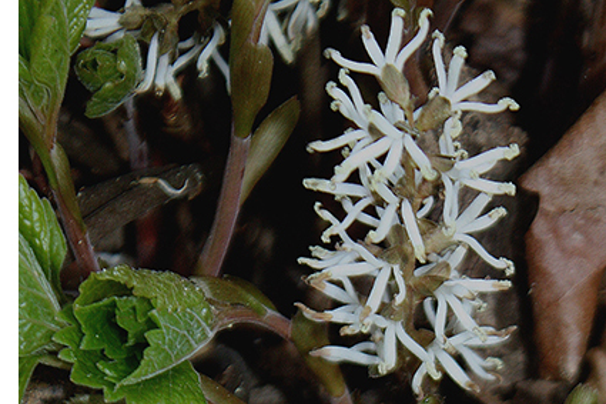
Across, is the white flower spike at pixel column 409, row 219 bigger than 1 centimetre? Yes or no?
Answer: Yes.
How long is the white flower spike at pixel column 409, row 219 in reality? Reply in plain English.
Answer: around 5.1 centimetres
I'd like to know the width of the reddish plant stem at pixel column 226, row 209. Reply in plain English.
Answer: Just about 0.3 centimetres.
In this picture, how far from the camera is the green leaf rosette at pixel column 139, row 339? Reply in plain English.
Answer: It's roughly 16.1 centimetres from the lens.
